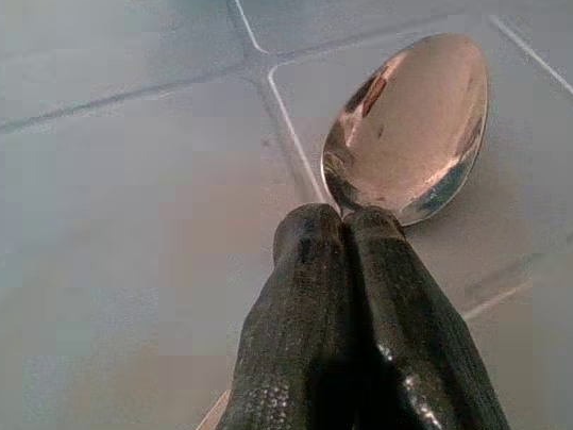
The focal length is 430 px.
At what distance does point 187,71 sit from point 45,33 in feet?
0.20

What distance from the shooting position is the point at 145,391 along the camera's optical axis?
9.4 cm

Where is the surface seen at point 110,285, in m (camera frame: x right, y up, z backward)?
(-0.044, -0.017, -0.107)

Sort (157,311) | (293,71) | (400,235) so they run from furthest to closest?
(293,71) → (157,311) → (400,235)

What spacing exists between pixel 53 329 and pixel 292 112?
0.302ft

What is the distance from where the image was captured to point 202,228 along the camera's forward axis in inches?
4.59

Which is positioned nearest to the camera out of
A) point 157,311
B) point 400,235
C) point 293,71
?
point 400,235

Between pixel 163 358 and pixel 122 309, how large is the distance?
0.02 metres

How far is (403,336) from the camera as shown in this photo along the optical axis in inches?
2.32

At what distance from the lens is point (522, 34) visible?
0.586 ft

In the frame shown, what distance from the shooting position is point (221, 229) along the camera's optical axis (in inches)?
4.59

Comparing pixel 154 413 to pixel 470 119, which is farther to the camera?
pixel 470 119

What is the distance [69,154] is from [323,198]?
7.8 centimetres

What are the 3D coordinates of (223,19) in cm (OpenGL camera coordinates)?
(-2.5, 7.9, -17.1)

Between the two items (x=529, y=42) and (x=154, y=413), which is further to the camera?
(x=529, y=42)

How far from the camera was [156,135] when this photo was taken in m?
0.14

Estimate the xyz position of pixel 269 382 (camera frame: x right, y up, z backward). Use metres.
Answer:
(-0.002, -0.021, -0.055)

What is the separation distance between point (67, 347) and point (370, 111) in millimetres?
96

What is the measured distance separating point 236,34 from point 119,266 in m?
0.10

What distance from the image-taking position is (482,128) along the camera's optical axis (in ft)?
0.37

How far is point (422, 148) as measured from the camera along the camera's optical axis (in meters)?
0.12

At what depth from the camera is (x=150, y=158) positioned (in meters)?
0.13

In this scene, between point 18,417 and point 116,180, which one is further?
point 116,180
